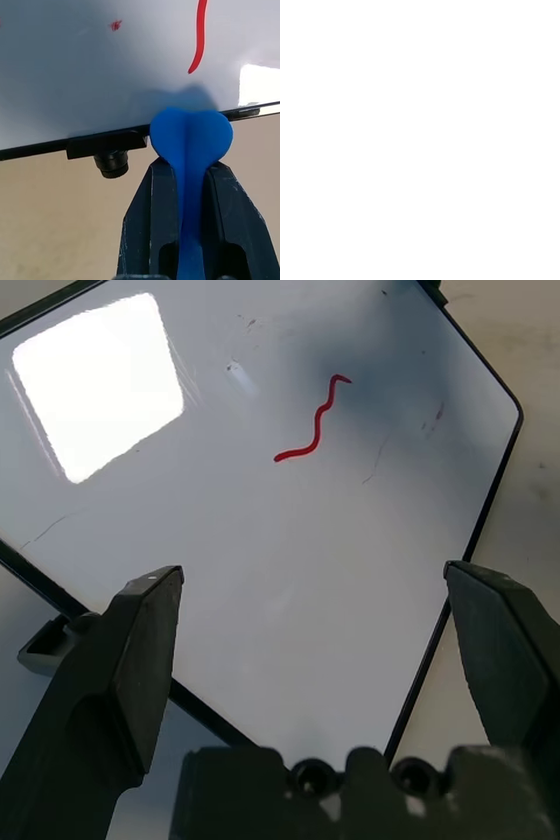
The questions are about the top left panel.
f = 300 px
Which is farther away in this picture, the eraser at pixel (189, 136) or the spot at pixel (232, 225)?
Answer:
The eraser at pixel (189, 136).
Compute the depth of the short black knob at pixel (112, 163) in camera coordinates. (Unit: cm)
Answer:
11.3 cm.
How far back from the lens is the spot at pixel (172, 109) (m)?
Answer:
0.111 m.
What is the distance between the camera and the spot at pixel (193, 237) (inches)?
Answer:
4.2 in.
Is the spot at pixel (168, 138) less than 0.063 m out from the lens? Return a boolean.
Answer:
False
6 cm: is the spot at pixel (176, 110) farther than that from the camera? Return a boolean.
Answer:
True
